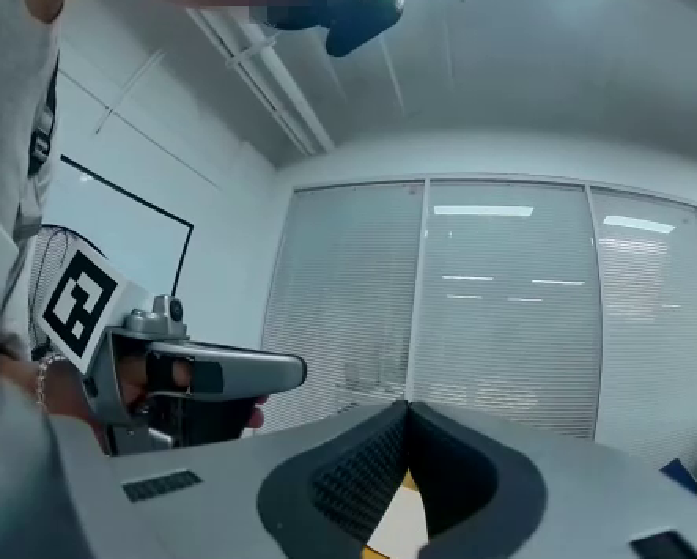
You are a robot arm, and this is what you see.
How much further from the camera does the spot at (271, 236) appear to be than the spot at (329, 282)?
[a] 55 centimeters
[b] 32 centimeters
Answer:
b
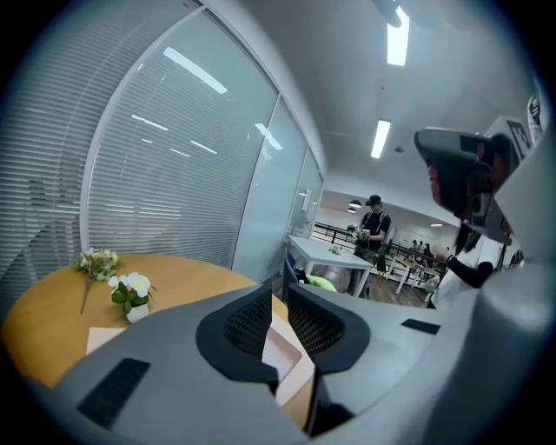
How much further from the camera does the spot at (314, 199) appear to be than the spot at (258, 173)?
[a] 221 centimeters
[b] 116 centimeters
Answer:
a
